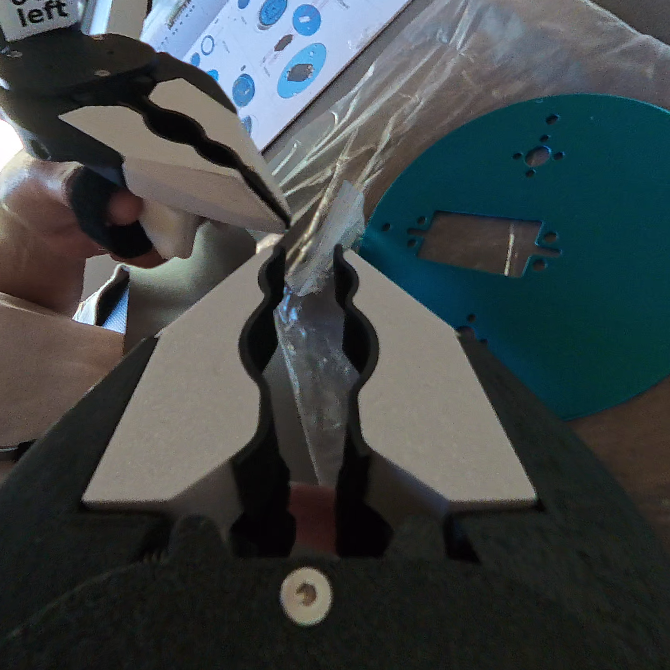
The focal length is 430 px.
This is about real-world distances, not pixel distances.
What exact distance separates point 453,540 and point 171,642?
0.127 ft

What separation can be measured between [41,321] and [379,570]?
321 millimetres

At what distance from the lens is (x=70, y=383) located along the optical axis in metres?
0.29

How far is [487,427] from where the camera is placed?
0.255 ft

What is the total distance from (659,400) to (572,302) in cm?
3.3

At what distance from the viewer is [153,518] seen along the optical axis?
6.4 cm

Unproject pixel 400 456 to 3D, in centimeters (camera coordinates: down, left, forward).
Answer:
(1.9, -1.0, 7.2)

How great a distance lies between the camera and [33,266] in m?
0.28

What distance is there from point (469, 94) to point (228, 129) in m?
0.10

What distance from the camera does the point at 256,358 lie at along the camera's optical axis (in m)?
0.10

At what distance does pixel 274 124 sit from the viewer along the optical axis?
259 mm

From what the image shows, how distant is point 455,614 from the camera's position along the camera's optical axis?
52 millimetres

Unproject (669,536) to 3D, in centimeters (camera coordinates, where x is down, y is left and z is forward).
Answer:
(4.6, -7.7, 11.0)

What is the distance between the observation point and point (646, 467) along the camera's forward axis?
115 mm

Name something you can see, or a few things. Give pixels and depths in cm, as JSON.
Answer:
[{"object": "wrap", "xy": [525, 48], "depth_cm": 16.8}, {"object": "disc", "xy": [609, 311], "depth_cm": 12.8}, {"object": "crumpled bag", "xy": [316, 251], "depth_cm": 14.8}]
